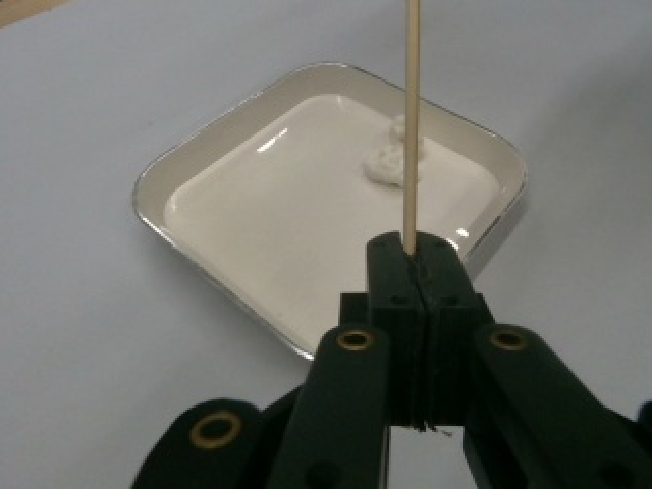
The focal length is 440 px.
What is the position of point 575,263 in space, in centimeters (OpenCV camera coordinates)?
(11.5, 0.9, 19.4)

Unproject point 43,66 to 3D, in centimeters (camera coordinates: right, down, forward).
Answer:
(-19.0, -12.1, 31.0)

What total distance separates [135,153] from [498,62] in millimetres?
238

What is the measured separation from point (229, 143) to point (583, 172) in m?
0.193

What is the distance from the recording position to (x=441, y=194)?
0.725ft

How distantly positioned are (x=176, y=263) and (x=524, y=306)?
156 millimetres

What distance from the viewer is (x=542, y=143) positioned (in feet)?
0.794

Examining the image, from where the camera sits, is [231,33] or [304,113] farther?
[231,33]

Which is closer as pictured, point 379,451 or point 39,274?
point 379,451

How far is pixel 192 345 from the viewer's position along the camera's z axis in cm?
18.3

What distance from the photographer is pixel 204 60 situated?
306 mm

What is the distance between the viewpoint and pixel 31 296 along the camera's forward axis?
20.2 centimetres

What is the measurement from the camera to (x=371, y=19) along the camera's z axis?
0.330 meters

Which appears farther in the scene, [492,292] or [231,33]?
[231,33]

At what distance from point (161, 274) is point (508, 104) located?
0.219m

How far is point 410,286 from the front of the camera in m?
0.086

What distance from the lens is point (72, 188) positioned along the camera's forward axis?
0.240m
